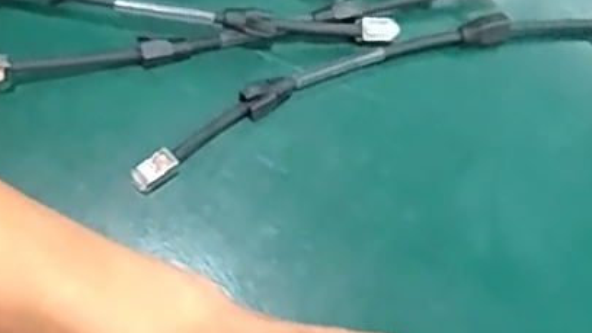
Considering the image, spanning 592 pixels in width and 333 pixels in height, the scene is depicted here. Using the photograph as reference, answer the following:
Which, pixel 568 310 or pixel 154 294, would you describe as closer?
pixel 154 294

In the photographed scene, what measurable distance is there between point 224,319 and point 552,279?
17.5 centimetres

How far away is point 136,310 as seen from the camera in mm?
346

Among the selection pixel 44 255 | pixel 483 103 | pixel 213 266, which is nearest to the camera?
pixel 44 255

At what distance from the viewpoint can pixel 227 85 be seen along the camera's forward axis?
0.442 m

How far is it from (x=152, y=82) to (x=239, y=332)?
14.7cm

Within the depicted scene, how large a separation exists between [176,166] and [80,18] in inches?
3.91

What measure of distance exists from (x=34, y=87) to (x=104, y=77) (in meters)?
0.037

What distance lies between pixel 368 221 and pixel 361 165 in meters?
0.030

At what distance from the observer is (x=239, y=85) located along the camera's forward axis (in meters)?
0.444

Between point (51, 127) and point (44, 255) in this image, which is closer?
point (44, 255)

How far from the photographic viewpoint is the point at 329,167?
17.73 inches

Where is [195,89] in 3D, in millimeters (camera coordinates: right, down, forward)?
(-52, -40, 438)

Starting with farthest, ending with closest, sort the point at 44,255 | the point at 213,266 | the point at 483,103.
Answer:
the point at 483,103, the point at 213,266, the point at 44,255

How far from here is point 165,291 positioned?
359 millimetres

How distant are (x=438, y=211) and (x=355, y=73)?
8.4 centimetres

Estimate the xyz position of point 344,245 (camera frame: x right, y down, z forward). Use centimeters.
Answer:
(2.4, 4.0, 44.1)

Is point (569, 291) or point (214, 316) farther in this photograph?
point (569, 291)

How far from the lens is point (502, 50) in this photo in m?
0.489

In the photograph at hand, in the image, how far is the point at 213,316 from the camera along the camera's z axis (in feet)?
1.174

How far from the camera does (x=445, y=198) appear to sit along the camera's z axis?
1.480 ft

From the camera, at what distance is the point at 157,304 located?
352mm

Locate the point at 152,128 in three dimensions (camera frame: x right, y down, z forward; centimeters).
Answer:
(-7.4, -1.9, 43.0)
